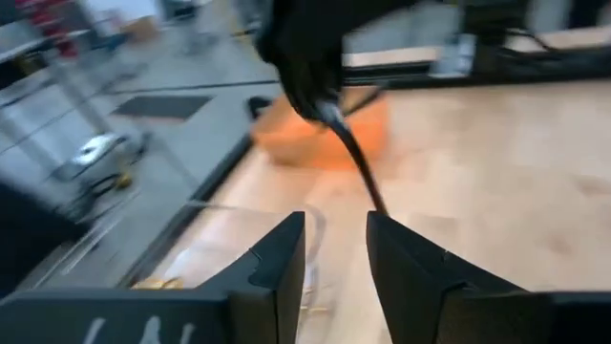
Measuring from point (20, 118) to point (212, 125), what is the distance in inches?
69.05

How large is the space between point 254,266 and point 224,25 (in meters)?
5.454

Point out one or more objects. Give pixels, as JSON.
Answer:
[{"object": "dark metal spoon", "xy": [355, 158]}, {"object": "handle", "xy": [371, 189]}]

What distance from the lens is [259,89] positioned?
2886 mm

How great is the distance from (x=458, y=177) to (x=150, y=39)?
598.4 cm

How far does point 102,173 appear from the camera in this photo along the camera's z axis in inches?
95.70

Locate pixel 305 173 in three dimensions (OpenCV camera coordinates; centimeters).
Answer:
(-0.4, -0.2, 46.5)

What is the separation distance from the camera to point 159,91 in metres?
3.663

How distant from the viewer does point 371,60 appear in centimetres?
67.4

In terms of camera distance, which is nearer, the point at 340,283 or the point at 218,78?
the point at 340,283

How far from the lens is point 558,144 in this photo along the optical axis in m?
0.365

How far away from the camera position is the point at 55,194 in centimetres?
238.1

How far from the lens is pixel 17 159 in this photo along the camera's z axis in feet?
8.419

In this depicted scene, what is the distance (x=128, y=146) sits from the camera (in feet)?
8.854

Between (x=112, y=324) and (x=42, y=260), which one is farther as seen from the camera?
(x=42, y=260)

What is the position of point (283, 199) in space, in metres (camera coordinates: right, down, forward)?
(-0.035, 0.034, 0.437)

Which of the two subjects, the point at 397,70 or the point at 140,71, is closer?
the point at 397,70

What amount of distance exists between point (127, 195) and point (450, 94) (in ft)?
7.414
